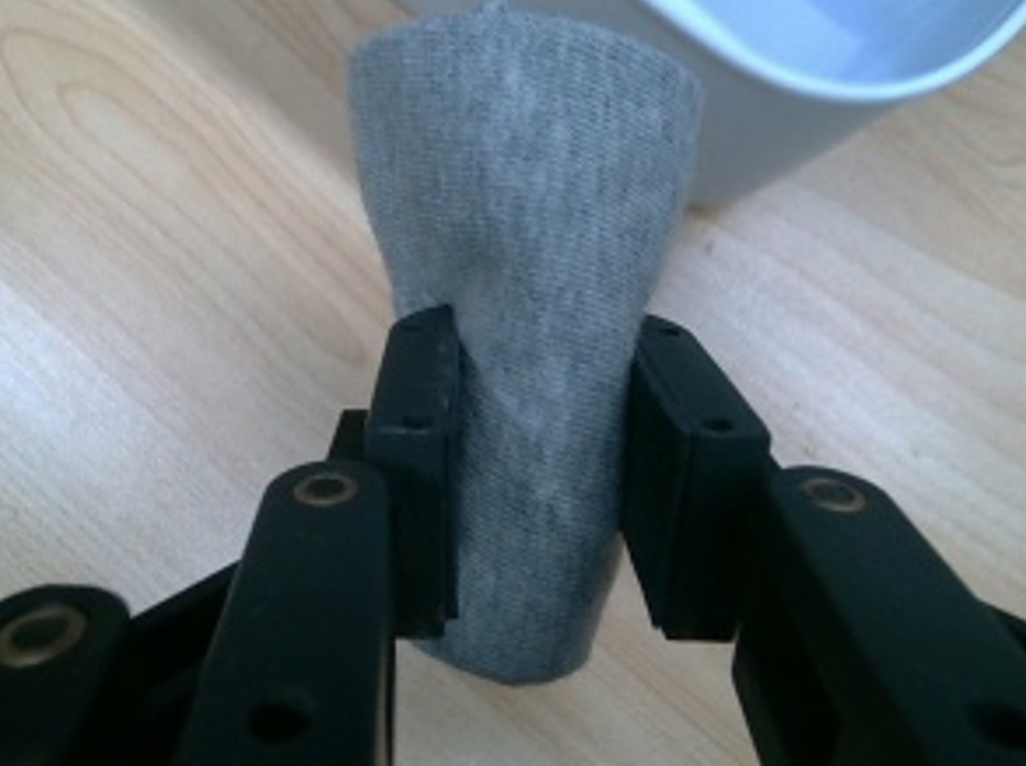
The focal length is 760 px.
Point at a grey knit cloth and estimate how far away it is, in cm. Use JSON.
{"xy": [527, 117], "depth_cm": 8.0}
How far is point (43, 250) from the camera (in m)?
0.189
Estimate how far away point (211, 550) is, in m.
0.183
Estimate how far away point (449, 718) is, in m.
0.182
